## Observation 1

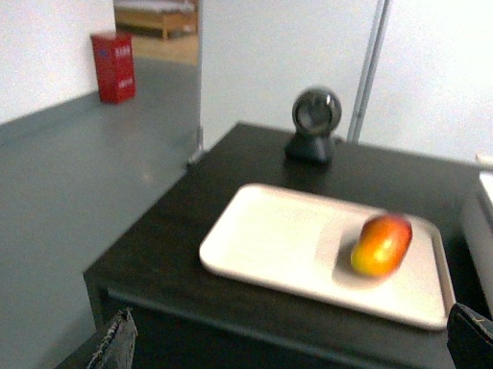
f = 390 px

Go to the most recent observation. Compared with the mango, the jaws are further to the left in the image.
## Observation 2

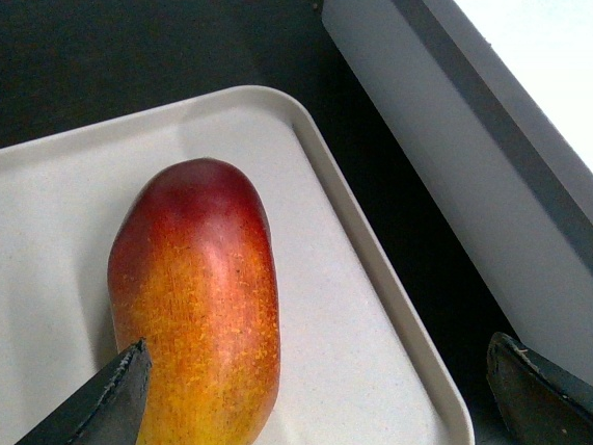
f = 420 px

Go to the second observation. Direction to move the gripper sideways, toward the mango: left.
